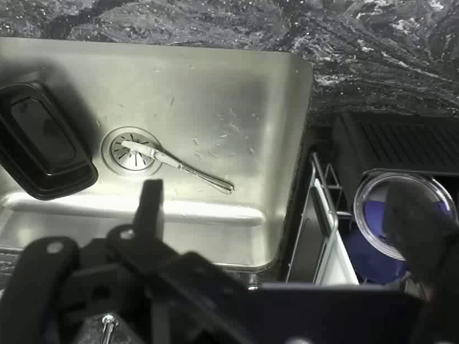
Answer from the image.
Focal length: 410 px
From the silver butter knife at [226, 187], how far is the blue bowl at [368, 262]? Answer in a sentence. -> As the crow flies, the silver butter knife at [226, 187] to the blue bowl at [368, 262] is 39.7 cm.
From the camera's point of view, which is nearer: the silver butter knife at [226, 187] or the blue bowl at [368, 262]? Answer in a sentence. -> Of the silver butter knife at [226, 187] and the blue bowl at [368, 262], the camera is closer to the blue bowl.
